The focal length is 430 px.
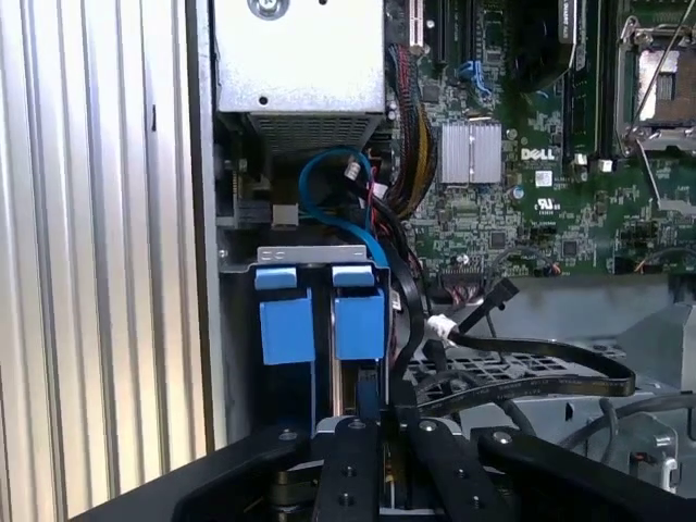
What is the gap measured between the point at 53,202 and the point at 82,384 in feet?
0.45

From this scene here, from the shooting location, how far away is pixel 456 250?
12.48 inches

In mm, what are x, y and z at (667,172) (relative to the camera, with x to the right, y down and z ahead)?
(245, -72, 327)

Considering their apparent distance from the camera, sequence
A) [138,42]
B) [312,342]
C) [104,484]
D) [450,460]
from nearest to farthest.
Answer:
[450,460]
[312,342]
[138,42]
[104,484]

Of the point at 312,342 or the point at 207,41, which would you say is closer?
the point at 207,41

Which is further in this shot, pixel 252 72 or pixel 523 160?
pixel 523 160

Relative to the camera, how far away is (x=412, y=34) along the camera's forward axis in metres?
0.29

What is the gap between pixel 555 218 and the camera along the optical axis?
1.057ft

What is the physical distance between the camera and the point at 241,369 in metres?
0.22

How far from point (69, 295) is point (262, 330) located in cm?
22.4

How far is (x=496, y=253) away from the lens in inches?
12.62

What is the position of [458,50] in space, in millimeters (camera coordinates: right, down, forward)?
(78, -153, 304)

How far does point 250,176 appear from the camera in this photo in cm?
19.4

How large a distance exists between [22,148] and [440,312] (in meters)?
0.32

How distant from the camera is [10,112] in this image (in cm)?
30.2

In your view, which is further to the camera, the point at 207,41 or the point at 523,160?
the point at 523,160

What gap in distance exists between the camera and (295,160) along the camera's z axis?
24.9 cm

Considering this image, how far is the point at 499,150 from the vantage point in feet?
0.99

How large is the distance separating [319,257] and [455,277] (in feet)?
0.55

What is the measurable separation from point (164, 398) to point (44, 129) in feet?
0.71

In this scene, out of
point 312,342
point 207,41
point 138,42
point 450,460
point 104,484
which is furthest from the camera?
point 104,484

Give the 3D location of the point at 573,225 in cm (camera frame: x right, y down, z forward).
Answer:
(17.1, -3.0, 32.4)

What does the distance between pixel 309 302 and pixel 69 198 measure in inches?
9.48
